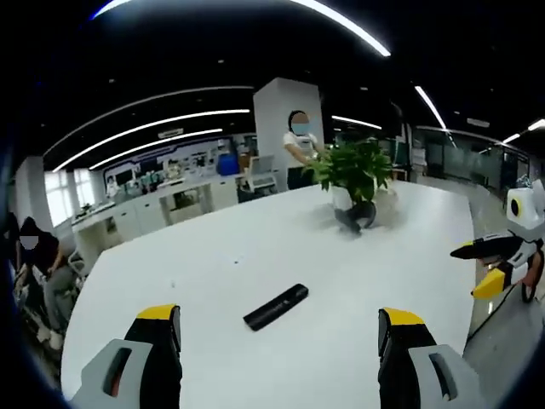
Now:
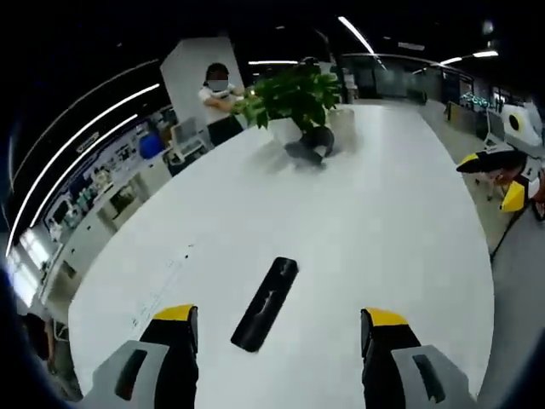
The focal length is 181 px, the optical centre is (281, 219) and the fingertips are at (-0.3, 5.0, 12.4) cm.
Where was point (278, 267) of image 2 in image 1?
[295, 289]
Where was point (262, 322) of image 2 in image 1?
[271, 316]
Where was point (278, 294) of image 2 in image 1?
[288, 304]
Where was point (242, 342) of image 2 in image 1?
[251, 322]
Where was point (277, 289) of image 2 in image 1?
[290, 301]
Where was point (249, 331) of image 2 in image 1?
[259, 317]
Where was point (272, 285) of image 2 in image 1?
[289, 297]
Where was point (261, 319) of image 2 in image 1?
[271, 313]
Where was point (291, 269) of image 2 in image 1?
[304, 294]
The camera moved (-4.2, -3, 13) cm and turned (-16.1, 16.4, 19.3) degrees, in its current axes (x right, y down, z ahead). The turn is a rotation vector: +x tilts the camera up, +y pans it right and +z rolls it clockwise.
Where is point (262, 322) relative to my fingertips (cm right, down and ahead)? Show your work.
Same point in image 1: (271, 316)
Lens distortion: large, but it mostly cancels out here
With the camera's turn undone = (271, 316) rotated by (16.1, -16.4, -19.3) degrees = (244, 267)
Shift in y = 267 - 322 = -55 px
Pixels from centre = 267 - 219 = 48 px
Depth = (focal length · move down - pixels from centre · move ahead) / shift = (181 · (-3) - 48 · 13) / (-55) = (-543 - 624) / (-55) = -1167 / (-55) = 21.2 cm
Right of the camera ≈ -2.5 cm
Down from the camera ≈ 13.7 cm
Offset = (right, down, depth) - fingertips = (-2.5, 13.7, 21.2) - (-0.3, 5.0, 12.4) = (-2.2, 8.7, 8.8) cm
If I closed now, would that point be between the fingertips? no
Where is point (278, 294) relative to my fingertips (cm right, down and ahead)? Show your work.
Same point in image 1: (288, 304)
Lens distortion: too large to triangulate
Estimated depth ≈ 23.7 cm
Right of the camera ≈ -0.3 cm
Down from the camera ≈ 10.4 cm
Offset = (right, down, depth) - fingertips = (-0.3, 10.4, 23.7) - (-0.3, 5.0, 12.4) = (0.0, 5.4, 11.3) cm
If I closed now, would that point be between the fingertips? no
